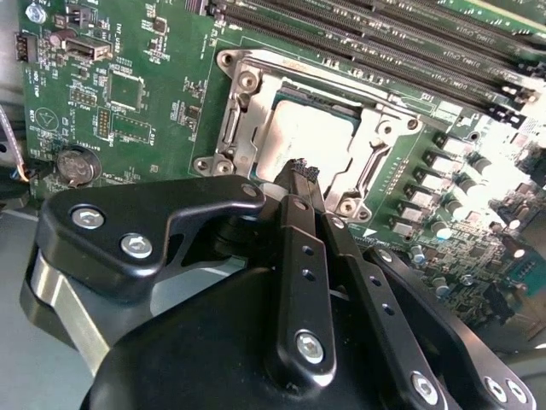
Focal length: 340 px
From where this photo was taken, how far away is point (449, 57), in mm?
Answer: 147
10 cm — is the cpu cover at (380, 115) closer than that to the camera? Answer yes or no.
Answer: no
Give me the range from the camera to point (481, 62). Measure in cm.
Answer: 14.6
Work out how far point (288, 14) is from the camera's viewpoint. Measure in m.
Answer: 0.142
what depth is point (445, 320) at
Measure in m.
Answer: 0.097
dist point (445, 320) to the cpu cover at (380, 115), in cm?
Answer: 9.7
